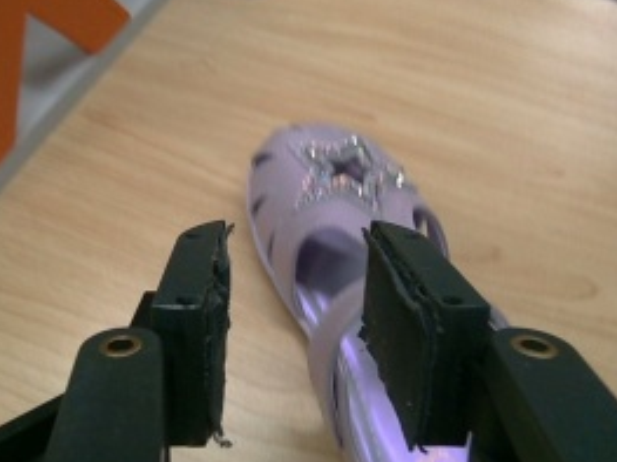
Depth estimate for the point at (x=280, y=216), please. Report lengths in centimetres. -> Around 19.9 centimetres.
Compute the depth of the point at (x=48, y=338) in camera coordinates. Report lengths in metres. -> Around 0.188 metres.
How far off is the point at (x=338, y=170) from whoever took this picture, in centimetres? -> Around 21.1 centimetres.
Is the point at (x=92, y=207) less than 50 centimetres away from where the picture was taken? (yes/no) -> Yes.
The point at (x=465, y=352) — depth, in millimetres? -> Around 75 millimetres.
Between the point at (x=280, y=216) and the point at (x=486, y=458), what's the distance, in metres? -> Around 0.137 metres.
